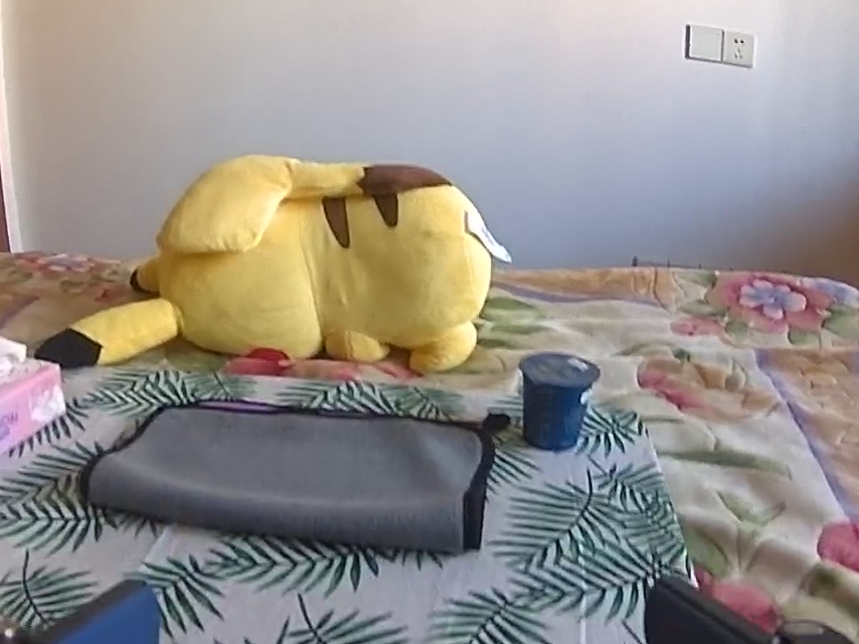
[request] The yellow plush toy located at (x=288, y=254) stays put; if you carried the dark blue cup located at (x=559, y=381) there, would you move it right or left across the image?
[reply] Left.
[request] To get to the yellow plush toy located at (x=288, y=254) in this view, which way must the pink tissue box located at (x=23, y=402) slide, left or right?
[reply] Right.
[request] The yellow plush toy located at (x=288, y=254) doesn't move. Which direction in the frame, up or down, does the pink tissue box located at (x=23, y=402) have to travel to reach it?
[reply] Up.
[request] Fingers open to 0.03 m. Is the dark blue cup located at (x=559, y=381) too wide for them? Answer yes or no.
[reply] Yes.
